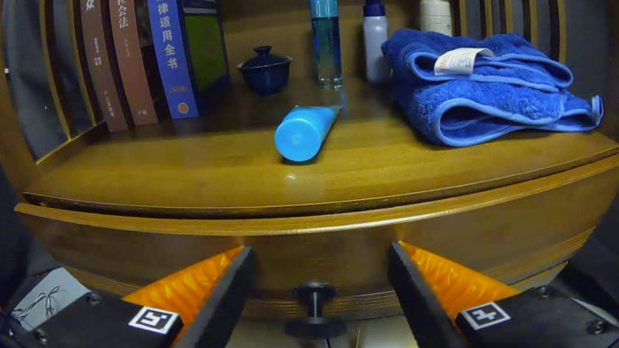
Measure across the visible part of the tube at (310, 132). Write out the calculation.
Actual span ≈ 3.2 cm
Edge pixels: (283, 118), (325, 140)
Span in pixels = sqrt((325 - 283)^2 + (140 - 118)^2) = 47 px
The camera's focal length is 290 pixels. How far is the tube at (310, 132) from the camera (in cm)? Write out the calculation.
Distance from the camera = focal length * actual span / span in pixels = 290 * 3.2 / 47 = 19.7 cm
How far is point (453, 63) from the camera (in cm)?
18.4
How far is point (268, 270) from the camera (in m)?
0.135
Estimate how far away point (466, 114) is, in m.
0.185
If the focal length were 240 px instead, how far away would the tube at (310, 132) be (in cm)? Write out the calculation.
Distance from the camera = focal length * actual span / span in pixels = 240 * 3.2 / 47 = 16.3 cm
